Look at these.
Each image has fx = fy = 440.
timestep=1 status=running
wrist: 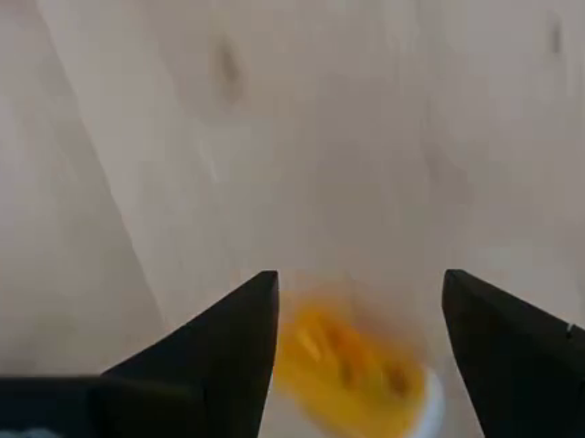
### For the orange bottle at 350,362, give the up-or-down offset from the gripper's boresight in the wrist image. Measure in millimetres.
Down by 73 millimeters

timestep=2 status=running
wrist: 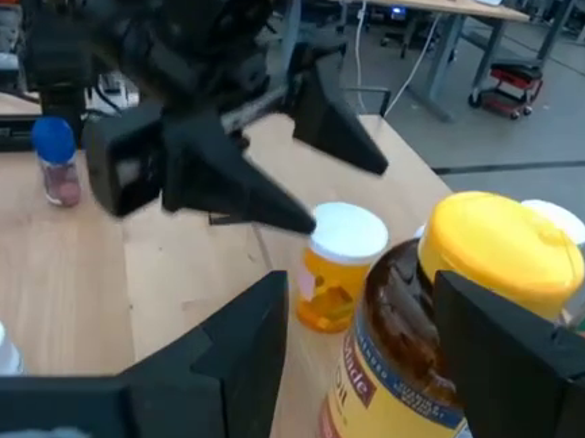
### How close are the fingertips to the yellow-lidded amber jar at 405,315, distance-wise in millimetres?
Approx. 40 millimeters

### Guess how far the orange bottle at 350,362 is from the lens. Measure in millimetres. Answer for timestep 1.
Approx. 191 millimeters

